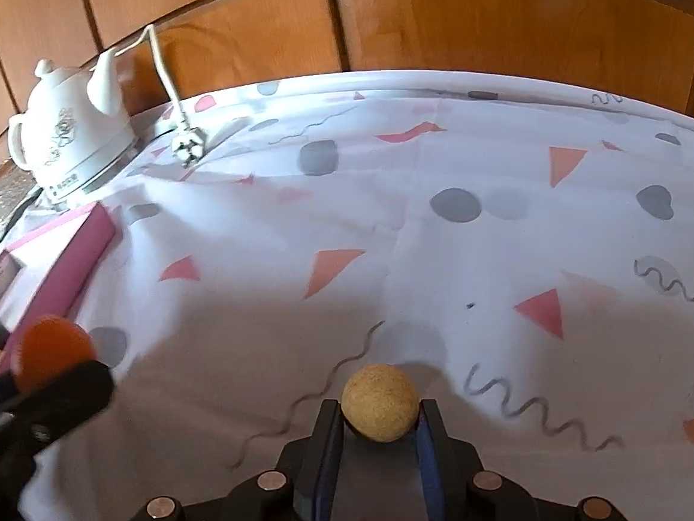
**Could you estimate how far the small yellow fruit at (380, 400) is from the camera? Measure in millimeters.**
Roughly 110 millimeters from the viewpoint.

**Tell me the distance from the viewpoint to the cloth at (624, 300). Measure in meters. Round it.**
0.15 meters.

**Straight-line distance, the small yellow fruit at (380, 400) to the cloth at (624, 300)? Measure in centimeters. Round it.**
Somewhere around 13 centimeters.

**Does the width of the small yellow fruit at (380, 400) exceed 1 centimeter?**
Yes.

